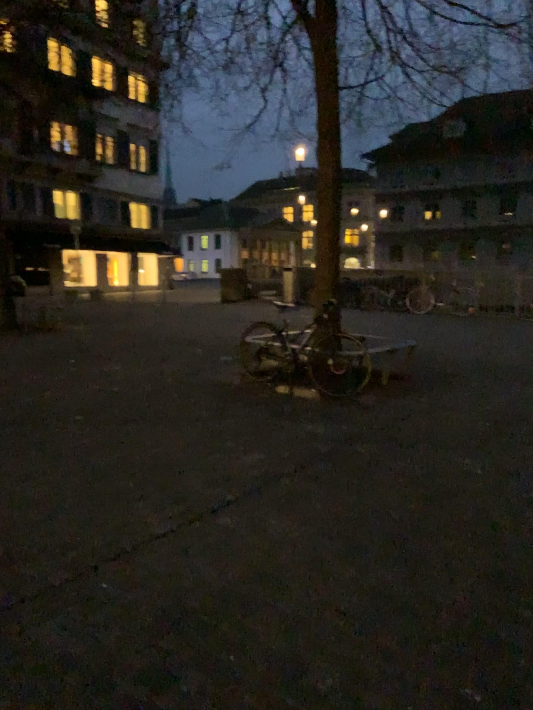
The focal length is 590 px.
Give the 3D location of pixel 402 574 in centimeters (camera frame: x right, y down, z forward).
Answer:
(60, 99, 259)

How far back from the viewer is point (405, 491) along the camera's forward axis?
11.7 ft

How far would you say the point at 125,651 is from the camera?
202 centimetres

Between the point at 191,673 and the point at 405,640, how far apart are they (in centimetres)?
77

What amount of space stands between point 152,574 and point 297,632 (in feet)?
2.35

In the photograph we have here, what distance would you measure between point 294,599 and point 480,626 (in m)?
0.71

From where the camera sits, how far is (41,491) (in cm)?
343

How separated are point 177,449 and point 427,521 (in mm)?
1869

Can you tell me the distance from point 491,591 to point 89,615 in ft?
5.37

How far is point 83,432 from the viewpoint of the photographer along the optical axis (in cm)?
461

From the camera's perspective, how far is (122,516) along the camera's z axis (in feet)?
10.2

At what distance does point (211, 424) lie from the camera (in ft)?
16.0

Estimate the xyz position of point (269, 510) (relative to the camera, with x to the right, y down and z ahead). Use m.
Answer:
(0.02, 0.89, 3.25)

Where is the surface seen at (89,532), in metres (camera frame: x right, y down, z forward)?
(-0.87, 0.91, 2.91)

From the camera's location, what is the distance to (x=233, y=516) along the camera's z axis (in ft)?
10.4

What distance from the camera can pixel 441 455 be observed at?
13.8ft

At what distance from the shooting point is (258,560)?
2684 mm
